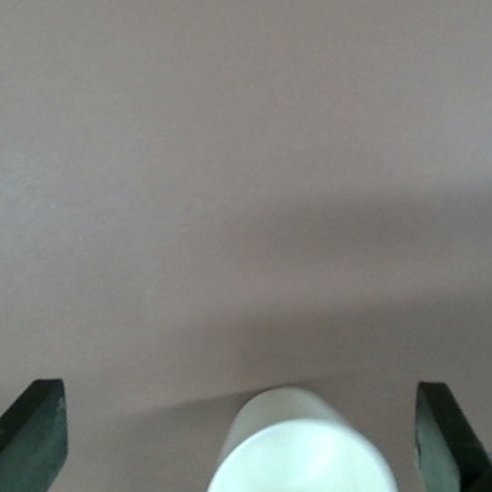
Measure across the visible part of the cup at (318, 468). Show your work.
Actual size ≈ 7.1 cm
Opposite edges: (218, 468), (390, 468)
Size in pixels = 390 - 218 = 172 px
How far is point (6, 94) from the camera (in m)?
0.312
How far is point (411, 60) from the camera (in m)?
0.334
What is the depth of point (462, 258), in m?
0.331
